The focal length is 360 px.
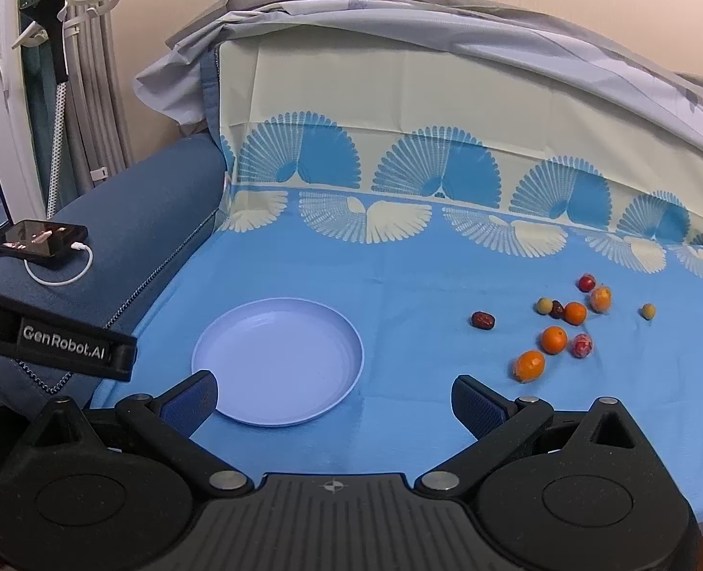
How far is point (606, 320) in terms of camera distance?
47.4cm

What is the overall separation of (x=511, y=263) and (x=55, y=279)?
2.290 ft

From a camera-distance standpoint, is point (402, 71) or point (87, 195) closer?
point (87, 195)

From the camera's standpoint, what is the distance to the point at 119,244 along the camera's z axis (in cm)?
42.8

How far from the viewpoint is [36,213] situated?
0.813 metres

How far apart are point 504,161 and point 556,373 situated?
48.7 centimetres

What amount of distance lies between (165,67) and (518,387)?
91.8cm

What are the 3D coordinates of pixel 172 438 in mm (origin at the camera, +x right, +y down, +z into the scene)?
(-39, 33, 67)

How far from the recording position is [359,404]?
1.228 feet

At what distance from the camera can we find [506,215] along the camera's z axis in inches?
29.12

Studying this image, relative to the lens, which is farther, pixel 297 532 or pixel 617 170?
pixel 617 170

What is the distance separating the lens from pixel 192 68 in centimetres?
67.5

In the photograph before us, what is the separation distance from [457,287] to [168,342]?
43.6 cm

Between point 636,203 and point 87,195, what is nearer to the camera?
point 87,195

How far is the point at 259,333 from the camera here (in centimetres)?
45.5

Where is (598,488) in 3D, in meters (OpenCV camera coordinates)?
(0.045, 0.036, 0.046)

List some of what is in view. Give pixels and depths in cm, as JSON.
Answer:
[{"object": "round orange fruit", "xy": [554, 339], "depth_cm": 42.5}, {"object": "oval orange kumquat", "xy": [529, 365], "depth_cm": 38.7}, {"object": "dark red wrinkled date", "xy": [482, 319], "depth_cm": 46.9}, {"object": "speckled red fruit", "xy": [582, 346], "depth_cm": 41.0}]

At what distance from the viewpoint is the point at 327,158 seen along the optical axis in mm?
735
